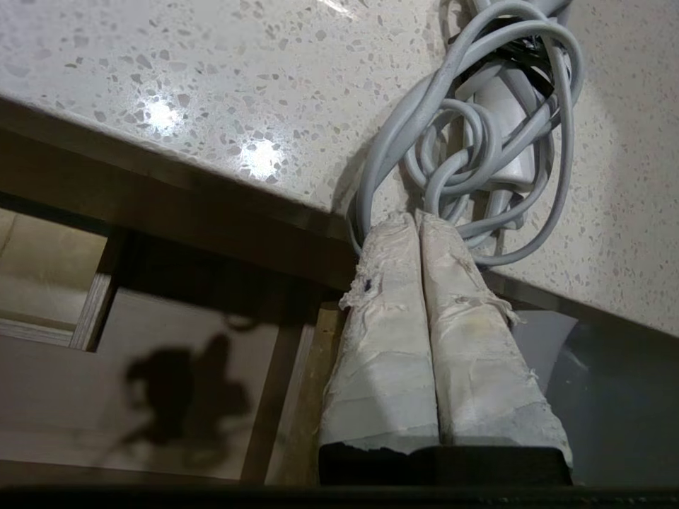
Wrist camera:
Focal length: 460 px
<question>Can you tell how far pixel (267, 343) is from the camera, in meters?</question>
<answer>0.757 m</answer>
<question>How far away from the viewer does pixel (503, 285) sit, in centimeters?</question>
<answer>24.2 cm</answer>
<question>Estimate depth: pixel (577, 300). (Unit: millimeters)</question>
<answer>244 mm</answer>
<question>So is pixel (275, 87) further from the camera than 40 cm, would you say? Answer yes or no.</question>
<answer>no</answer>
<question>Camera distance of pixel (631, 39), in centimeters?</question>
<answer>29.5 cm</answer>
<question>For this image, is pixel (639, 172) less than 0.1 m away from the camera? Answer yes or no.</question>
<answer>no</answer>
